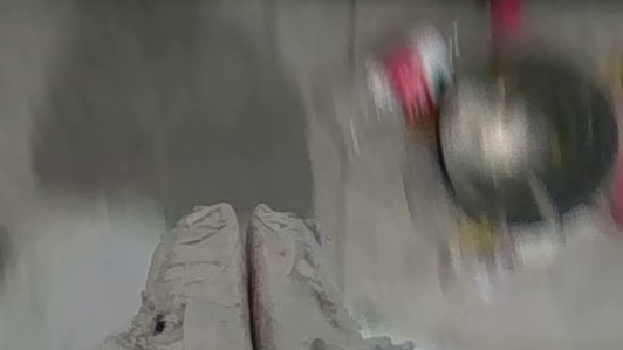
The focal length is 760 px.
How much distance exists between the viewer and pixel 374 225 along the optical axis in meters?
0.808

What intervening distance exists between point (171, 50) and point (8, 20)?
0.173 meters

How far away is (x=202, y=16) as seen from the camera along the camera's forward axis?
80.3 cm

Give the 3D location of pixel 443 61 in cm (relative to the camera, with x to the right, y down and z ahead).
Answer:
(11.8, -10.4, 76.7)

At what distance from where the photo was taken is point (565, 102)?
76.4 cm

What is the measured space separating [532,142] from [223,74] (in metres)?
0.307

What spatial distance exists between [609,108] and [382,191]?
0.714 ft

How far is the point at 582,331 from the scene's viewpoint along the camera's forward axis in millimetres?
829

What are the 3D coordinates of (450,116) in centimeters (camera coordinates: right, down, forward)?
(12.3, -5.1, 74.8)

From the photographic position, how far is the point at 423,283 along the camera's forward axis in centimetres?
81.0

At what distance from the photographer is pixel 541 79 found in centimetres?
76.0

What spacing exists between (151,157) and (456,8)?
13.70 inches

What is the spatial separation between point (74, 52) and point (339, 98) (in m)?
0.278

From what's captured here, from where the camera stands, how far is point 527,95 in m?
0.759

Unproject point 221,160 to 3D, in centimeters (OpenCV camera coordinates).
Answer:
(-9.5, -1.4, 79.1)

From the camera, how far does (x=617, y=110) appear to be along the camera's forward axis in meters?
0.775

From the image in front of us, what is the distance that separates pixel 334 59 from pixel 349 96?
0.137 feet

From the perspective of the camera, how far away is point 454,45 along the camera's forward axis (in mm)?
836
